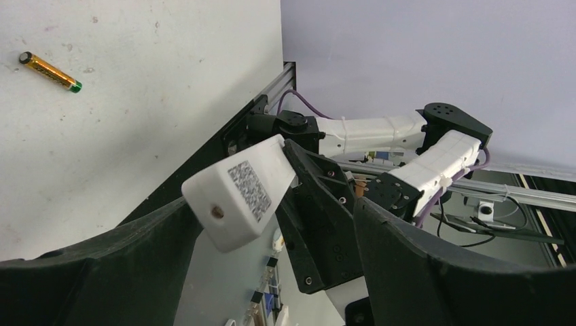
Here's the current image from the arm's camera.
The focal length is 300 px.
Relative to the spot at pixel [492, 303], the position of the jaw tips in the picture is higher.
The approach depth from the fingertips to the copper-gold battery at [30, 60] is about 107 mm.
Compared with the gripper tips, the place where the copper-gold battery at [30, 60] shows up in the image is higher.
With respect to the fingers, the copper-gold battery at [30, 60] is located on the left.
